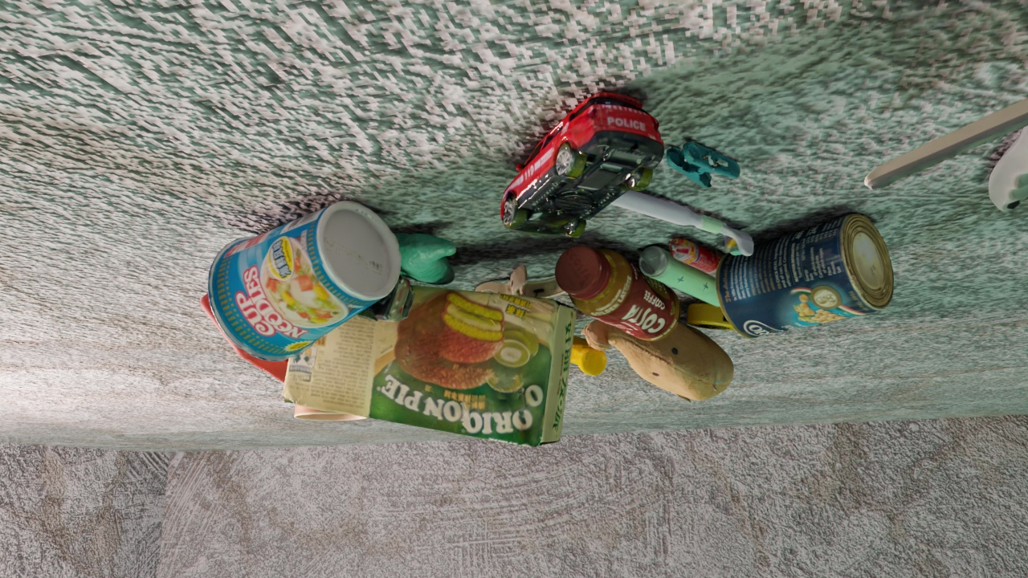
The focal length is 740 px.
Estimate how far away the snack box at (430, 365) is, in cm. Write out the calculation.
Edge pixels: (289, 360), (566, 399)
Real size: about 23.3 cm
Size in the image = sqrt((566 - 289)^2 + (399 - 360)^2) = 280 px
Distance = focal length * real size / size in the image = 740 * 23.3 / 280 = 61.6 cm
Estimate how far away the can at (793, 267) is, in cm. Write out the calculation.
Edge pixels: (722, 309), (889, 253)
Real size: about 13.7 cm
Size in the image = sqrt((889 - 722)^2 + (309 - 253)^2) = 176 px
Distance = focal length * real size / size in the image = 740 * 13.7 / 176 = 57.6 cm
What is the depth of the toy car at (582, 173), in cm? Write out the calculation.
Edge pixels: (505, 227), (638, 100)
Real size: about 10.2 cm
Size in the image = sqrt((638 - 505)^2 + (227 - 100)^2) = 184 px
Distance = focal length * real size / size in the image = 740 * 10.2 / 184 = 41.0 cm
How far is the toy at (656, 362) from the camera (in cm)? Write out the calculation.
Edge pixels: (591, 321), (722, 392)
Real size: about 16.1 cm
Size in the image = sqrt((722 - 591)^2 + (392 - 321)^2) = 149 px
Distance = focal length * real size / size in the image = 740 * 16.1 / 149 = 80.0 cm
